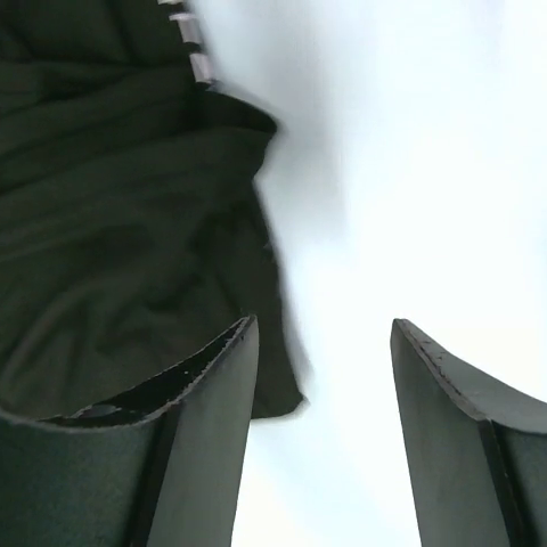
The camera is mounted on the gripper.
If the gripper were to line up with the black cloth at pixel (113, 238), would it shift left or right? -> left
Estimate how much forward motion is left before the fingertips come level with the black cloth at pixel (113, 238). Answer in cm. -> ~7.1 centimetres
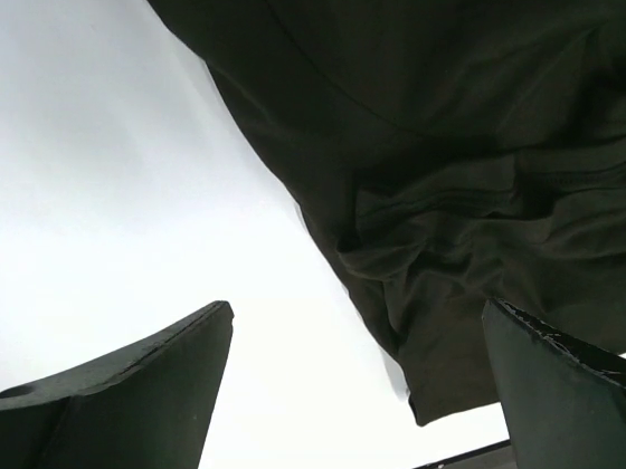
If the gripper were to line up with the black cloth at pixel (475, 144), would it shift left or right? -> right
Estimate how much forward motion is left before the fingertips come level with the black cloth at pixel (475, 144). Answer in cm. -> ~7.6 centimetres
